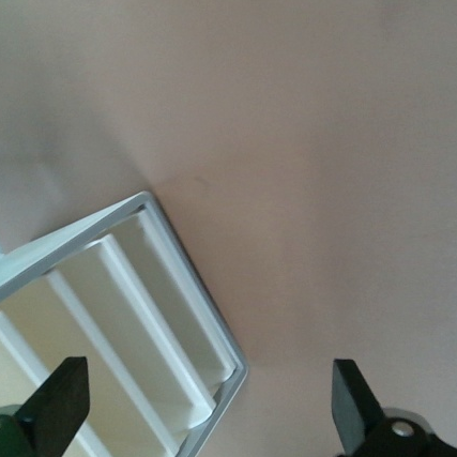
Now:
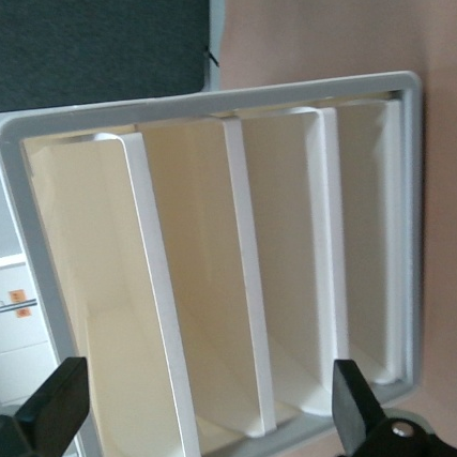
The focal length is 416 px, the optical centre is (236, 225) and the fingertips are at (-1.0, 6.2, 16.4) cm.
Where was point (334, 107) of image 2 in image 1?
[110, 232]
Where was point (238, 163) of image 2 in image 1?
[69, 296]
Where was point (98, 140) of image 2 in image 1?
out of view
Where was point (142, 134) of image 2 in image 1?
[1, 311]
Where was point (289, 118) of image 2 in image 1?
[85, 252]
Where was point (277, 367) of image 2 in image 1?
[162, 414]
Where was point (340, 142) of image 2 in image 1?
[123, 248]
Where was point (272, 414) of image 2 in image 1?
[173, 444]
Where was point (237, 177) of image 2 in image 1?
[72, 304]
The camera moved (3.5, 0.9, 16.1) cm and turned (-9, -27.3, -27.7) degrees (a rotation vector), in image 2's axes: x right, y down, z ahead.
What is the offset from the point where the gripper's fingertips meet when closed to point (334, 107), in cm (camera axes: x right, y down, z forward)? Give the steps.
Same point in image 1: (110, 232)
Lens distortion: small
Without the rotation = (110, 232) rotated by (9, 27.3, 27.7) degrees = (332, 157)
Parallax in y = 157 − 107 = 50 px
Pixels from centre = 157 − 225 = -68 px
Depth = (focal length × move down − pixels from centre × move ahead) ÷ parallax = (416 × 0.9 − (-68) × 16.1) ÷ 50 = (374.4 − (-1094.8)) ÷ 50 = 1469.2 ÷ 50 = 29.4 cm
Right of the camera = (x − centre x) × depth ÷ focal length = (334 − 236) × 29.4 ÷ 416 = 6.9 cm
Down from the camera = (y − centre y) × depth ÷ focal length = (107 − 225) × 29.4 ÷ 416 = -8.3 cm
From the fingertips = (right, down, depth) − fingertips = (6.9, -8.3, 29.4) − (-1.0, 6.2, 16.4) = (7.9, -14.5, 13.0) cm
Would the fingertips close on that exact spot? no
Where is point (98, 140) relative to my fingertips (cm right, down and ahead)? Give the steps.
Same point in image 1: out of view, so can't triangulate
Estimated depth ≈ 23.7 cm
Right of the camera = (x − centre x) × depth ÷ focal length = (98 − 236) × 23.7 ÷ 416 = -7.9 cm
Down from the camera = (y − centre y) × depth ÷ focal length = (140 − 225) × 23.7 ÷ 416 = -4.8 cm
From the fingertips = (right, down, depth) − fingertips = (-7.9, -4.8, 23.7) − (-1.0, 6.2, 16.4) = (-6.9, -11.0, 7.3) cm
Would the fingertips close on that exact spot? no
